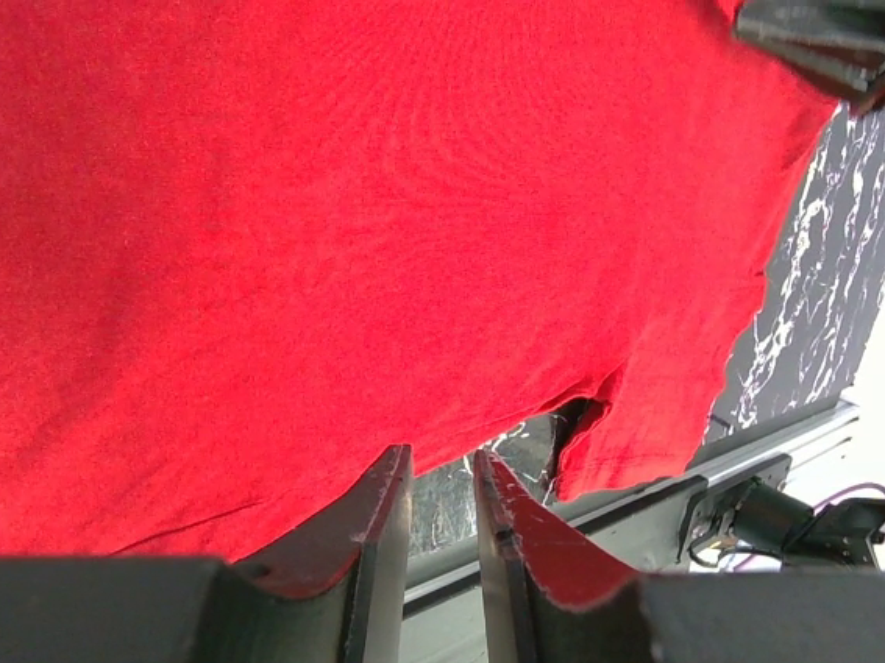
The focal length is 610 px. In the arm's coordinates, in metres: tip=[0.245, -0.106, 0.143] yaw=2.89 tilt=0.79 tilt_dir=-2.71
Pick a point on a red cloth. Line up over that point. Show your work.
Red cloth: pixel (269, 242)
Where the gripper would land: (242, 324)
Offset right in the picture ≈ 0.015 m
Offset up in the picture ≈ 0.032 m
Picture right, in the arm's axes = (cos(yaw), sin(yaw)) = (cos(2.89), sin(2.89)) = (-0.969, 0.249)
Picture up, in the arm's axes = (-sin(yaw), cos(yaw)) = (-0.249, -0.969)
Move = offset right * picture right + offset up * picture up = 0.015 * (-0.969, 0.249) + 0.032 * (-0.249, -0.969) = (-0.023, -0.027) m
New position = tip + move = (0.245, -0.106) + (-0.023, -0.027) = (0.222, -0.133) m
Length of the move = sqrt((-0.023)^2 + (-0.027)^2) = 0.035 m
Lined up to begin with (within 0.02 m)? 0.035 >= 0.02, so no
